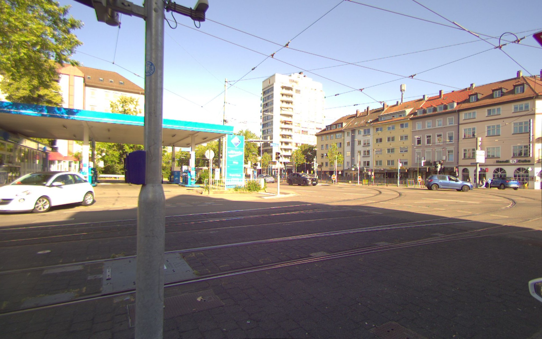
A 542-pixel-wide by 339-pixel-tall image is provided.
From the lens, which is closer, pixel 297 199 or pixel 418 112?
pixel 297 199

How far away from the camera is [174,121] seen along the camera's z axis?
21787 mm

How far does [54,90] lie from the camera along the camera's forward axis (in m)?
54.0

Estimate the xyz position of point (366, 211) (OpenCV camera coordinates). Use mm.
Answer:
(3289, 1358, 9791)

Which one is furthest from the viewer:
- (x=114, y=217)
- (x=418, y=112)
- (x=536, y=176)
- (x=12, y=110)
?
(x=418, y=112)

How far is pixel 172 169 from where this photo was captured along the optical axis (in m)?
31.4

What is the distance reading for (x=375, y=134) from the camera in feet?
236

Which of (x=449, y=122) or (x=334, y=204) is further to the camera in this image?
(x=449, y=122)

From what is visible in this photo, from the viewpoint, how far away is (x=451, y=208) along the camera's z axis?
1122 centimetres

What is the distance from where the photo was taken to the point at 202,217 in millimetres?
8137

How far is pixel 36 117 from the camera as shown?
1934cm

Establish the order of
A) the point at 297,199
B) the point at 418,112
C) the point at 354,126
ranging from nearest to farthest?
the point at 297,199 < the point at 418,112 < the point at 354,126

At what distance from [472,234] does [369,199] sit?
833cm

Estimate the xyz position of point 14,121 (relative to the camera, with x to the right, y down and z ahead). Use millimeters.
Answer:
(-19666, -3645, 21147)

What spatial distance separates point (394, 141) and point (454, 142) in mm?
13545

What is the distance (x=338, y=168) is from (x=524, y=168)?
1572 inches

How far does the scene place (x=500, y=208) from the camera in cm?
1147

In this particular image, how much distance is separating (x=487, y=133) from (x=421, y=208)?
51.8 metres

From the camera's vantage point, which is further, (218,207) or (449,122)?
(449,122)

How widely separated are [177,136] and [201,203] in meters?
18.8

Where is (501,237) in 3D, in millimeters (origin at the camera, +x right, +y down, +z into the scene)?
(5057, 1406, 6147)

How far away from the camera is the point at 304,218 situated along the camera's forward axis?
8342 mm

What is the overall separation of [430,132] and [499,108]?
12.4 metres
